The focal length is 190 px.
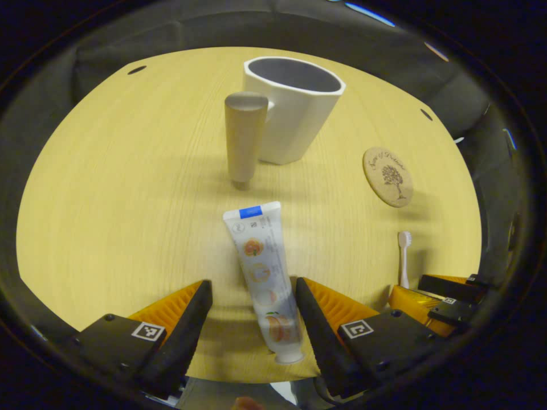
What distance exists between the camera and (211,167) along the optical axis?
176 mm

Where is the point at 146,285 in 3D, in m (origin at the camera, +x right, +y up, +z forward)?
(-0.118, -0.088, 0.124)

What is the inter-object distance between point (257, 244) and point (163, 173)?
129 millimetres

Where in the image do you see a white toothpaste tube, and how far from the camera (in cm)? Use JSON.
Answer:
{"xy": [264, 273], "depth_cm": 14.3}

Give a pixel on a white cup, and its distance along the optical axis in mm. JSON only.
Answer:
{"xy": [294, 108], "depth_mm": 114}

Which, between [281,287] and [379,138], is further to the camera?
[379,138]

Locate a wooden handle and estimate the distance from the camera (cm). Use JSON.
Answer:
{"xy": [245, 136], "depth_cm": 9.8}

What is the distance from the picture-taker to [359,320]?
6.9cm

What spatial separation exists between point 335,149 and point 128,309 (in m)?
0.326

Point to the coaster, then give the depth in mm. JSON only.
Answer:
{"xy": [389, 177], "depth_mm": 223}

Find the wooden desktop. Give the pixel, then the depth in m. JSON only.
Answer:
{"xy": [127, 217], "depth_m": 0.141}

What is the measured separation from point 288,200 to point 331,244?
6.9 centimetres

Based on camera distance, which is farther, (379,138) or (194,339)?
(379,138)

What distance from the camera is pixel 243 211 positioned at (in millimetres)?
163

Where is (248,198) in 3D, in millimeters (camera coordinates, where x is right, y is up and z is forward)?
(-24, 7, 173)

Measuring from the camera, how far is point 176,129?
18.5cm

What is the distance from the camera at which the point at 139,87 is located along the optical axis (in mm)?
209

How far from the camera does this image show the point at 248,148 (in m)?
0.111

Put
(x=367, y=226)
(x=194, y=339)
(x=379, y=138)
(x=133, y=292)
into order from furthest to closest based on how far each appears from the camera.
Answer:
(x=379, y=138), (x=367, y=226), (x=133, y=292), (x=194, y=339)

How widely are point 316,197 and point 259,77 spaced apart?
141 mm

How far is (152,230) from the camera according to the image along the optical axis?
14.3 centimetres

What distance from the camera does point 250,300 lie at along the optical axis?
14.2 centimetres
